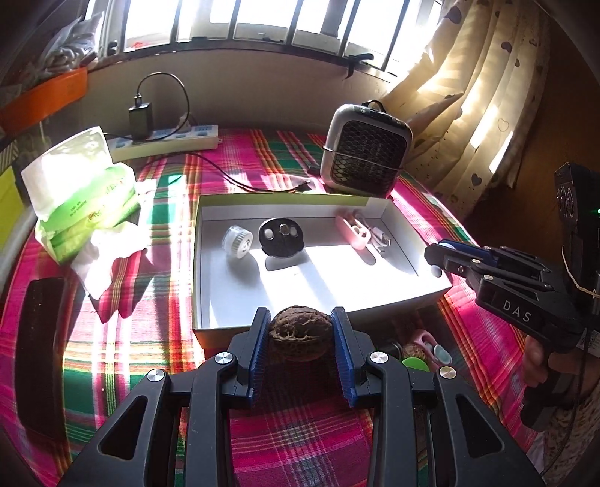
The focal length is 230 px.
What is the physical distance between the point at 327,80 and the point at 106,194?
1.806 ft

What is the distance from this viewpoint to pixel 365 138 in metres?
0.272

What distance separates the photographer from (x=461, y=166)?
0.670m

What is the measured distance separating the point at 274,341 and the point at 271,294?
9.5cm

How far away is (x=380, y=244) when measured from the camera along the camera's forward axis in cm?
26.9

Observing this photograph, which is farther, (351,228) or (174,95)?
(174,95)

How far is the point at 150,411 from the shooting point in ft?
0.148

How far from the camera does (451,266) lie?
0.148m

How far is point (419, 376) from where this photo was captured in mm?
67

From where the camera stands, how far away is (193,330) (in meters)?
0.126

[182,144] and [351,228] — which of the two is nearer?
[351,228]

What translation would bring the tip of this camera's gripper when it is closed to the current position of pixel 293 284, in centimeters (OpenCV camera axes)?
(-0.6, -0.7, 8.0)

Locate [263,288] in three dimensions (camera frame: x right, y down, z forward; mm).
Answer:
(-31, 30, 201)

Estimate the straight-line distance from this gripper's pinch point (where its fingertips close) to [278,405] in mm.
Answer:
74

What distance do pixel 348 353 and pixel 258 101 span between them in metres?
0.579

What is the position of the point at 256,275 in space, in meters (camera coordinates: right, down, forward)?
(-0.040, 0.019, 0.209)

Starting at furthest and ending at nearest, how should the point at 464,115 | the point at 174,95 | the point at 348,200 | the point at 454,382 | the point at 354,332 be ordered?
the point at 464,115
the point at 174,95
the point at 348,200
the point at 354,332
the point at 454,382

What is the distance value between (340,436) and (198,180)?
33.6 cm

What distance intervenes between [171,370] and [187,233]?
0.468 ft

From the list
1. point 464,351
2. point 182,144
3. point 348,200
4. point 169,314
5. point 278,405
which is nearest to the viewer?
point 278,405

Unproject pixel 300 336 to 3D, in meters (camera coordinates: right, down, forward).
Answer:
(0.000, 0.038, 0.103)

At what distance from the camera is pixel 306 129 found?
0.546 meters

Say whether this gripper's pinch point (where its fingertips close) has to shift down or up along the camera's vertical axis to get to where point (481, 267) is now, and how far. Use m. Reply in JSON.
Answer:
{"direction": "up", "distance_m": 0.026}

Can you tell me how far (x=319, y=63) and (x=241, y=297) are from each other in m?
0.570

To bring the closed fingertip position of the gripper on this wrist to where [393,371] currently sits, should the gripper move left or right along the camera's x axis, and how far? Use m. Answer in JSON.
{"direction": "right", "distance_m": 0.032}

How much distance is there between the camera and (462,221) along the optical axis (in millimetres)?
812

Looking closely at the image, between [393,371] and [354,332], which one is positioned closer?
[393,371]
